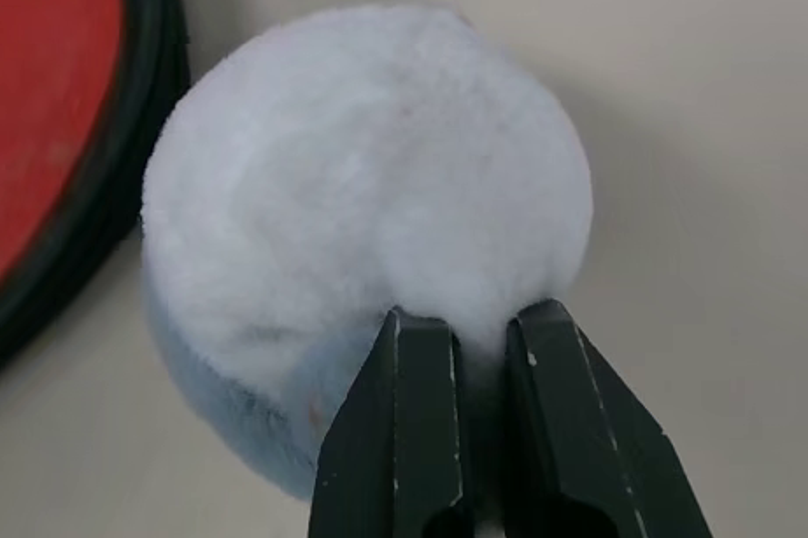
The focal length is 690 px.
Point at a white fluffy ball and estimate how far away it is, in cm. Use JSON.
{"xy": [358, 170], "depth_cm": 9.0}
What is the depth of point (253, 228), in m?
0.092
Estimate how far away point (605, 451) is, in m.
0.065
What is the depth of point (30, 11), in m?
0.179
